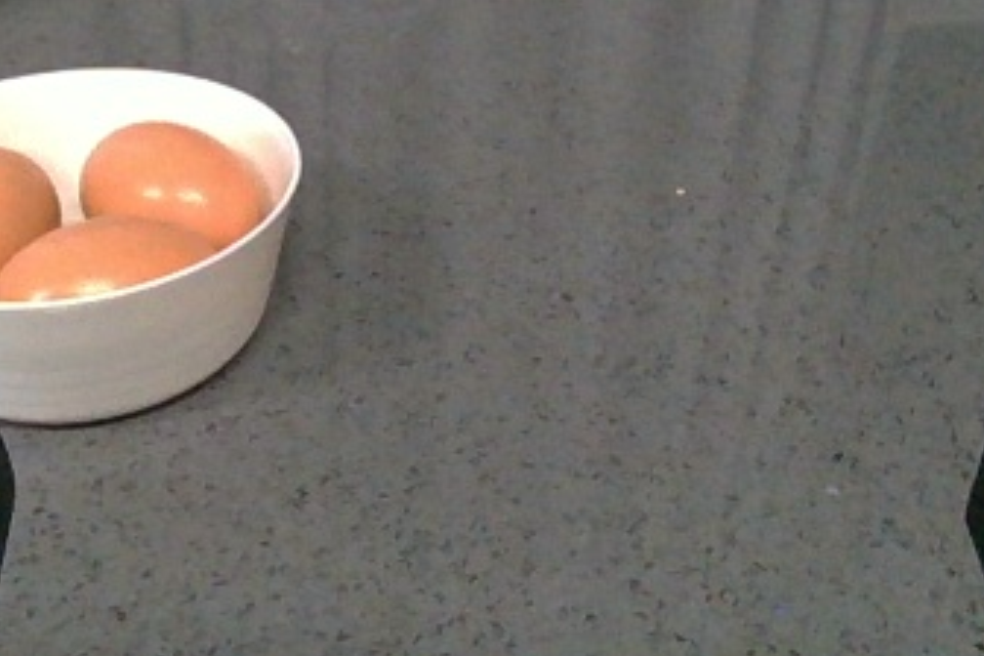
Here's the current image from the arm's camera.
what's the forward distance to the white bowl at column 95, row 358 from the fingertips along the gripper's pointing direction
Use a full sentence.
=> Projected onto the approach axis, the distance from the fingertips to the white bowl at column 95, row 358 comes to 12.9 centimeters.
Is the white bowl at column 95, row 358 to your left, gripper-wise?
=> Yep.
